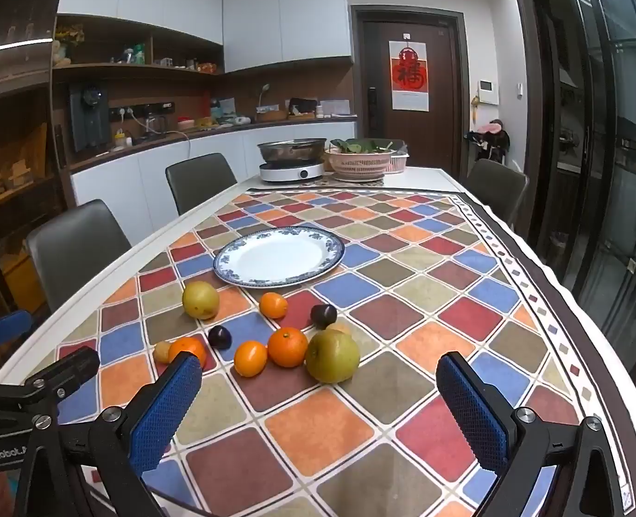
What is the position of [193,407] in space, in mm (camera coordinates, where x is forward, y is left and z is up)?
(220, 115, -136)

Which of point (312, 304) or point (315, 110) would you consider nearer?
point (312, 304)

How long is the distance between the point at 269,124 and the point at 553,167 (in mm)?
2121

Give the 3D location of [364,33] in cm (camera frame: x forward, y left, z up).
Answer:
(193.1, -40.4, 199.5)

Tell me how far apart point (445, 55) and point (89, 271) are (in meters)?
2.866

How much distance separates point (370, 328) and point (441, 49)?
8.783 ft

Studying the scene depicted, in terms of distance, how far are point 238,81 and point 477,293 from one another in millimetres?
2572

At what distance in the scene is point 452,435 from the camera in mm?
180

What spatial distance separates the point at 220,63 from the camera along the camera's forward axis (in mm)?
1893

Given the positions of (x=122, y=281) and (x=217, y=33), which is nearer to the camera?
(x=122, y=281)

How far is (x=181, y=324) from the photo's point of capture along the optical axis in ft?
1.083

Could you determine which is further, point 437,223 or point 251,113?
point 251,113

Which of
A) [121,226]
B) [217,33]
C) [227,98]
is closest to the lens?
[121,226]

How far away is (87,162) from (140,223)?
410 millimetres

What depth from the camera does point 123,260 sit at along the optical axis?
0.521 metres

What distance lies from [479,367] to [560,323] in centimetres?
16.7

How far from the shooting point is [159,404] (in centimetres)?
7.1

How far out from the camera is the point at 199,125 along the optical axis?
1906mm

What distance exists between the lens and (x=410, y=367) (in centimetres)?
25.4

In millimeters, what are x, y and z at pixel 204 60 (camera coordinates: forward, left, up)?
(1888, 972, 1708)

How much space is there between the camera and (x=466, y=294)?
352mm

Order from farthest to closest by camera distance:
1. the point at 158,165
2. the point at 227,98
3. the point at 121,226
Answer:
the point at 227,98
the point at 158,165
the point at 121,226

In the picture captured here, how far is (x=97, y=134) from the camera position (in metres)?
1.086
